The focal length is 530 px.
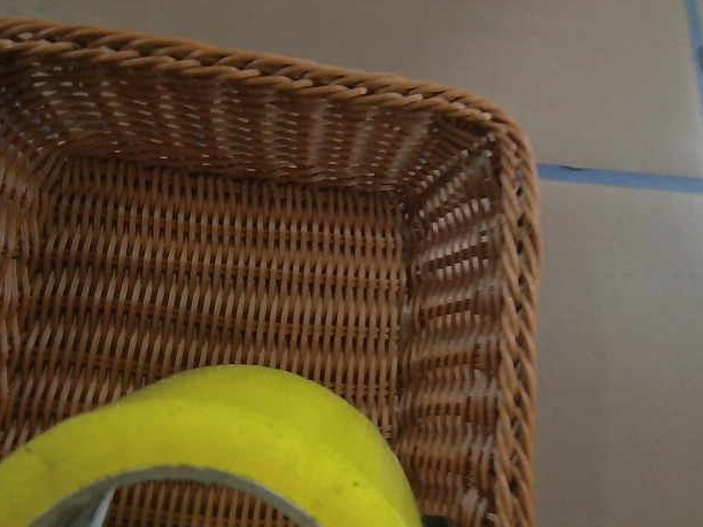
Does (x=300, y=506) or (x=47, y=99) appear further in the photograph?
(x=47, y=99)

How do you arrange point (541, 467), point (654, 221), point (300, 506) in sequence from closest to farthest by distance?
point (300, 506), point (541, 467), point (654, 221)

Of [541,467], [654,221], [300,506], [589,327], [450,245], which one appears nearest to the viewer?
[300,506]

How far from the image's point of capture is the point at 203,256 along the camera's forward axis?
25.6 cm

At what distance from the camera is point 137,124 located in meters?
0.243

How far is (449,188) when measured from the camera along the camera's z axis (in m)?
0.252

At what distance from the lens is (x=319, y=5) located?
304mm

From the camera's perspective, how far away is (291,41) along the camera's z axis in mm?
297

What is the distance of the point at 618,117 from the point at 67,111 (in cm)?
30.2

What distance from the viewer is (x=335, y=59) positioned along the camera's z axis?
29.9 centimetres

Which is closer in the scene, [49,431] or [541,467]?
[49,431]

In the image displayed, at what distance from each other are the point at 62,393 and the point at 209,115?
0.452ft

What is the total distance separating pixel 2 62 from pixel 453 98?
0.182m

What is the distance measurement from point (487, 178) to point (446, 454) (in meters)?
0.120

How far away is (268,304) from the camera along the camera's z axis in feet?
0.843

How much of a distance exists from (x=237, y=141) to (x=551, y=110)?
188 millimetres

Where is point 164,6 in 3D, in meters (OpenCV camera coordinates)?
(-0.101, -0.139, 0.288)

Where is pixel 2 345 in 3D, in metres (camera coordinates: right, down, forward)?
(-0.148, 0.035, 0.228)

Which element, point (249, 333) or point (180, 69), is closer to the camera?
point (180, 69)

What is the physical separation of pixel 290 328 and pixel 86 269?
0.097 metres

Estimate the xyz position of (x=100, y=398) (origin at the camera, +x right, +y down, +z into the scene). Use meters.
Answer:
(-0.111, 0.060, 0.237)

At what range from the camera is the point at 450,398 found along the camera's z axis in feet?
0.757

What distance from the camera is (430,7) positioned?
316 millimetres
